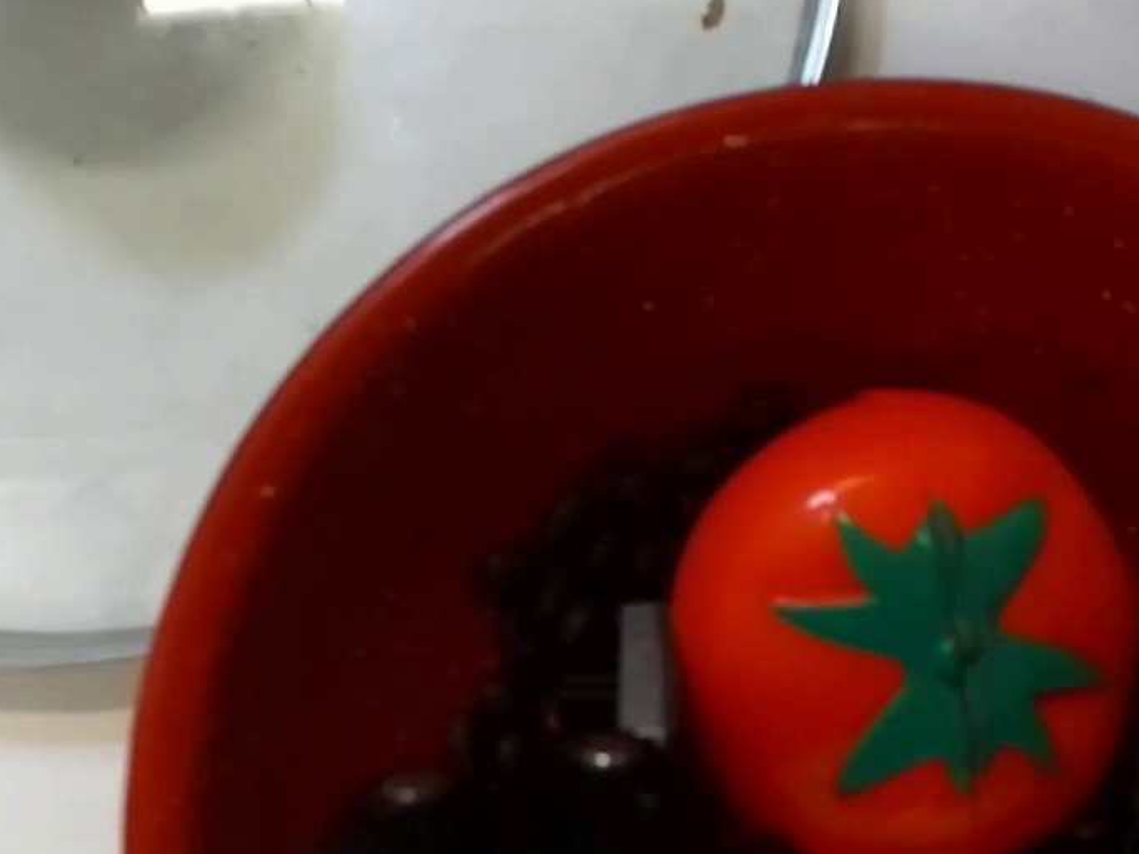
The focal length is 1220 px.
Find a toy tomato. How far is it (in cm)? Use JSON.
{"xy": [901, 609], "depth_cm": 13.7}
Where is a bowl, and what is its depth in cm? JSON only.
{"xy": [983, 242], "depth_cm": 14.1}
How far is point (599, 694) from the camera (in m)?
0.169
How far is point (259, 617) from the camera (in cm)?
13.7
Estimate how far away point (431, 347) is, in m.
0.136
